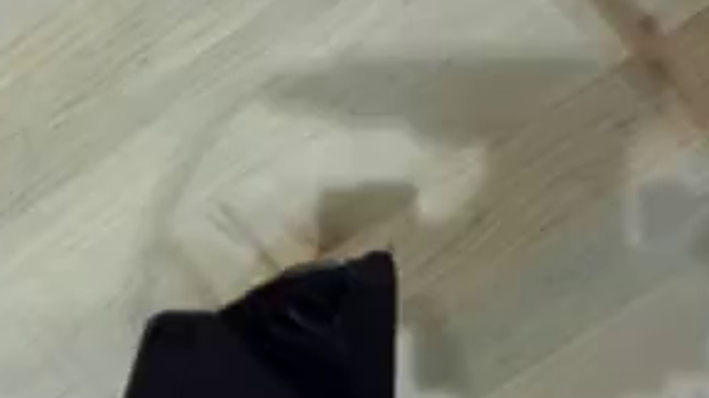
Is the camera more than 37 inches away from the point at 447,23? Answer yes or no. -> no
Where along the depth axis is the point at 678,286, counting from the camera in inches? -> That's 15.3 inches.
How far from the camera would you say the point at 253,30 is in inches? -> Roughly 15.8 inches.
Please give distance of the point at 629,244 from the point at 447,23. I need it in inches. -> ~5.0 inches
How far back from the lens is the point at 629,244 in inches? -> Somewhere near 15.4 inches.
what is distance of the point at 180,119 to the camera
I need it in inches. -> Somewhere near 15.9 inches.
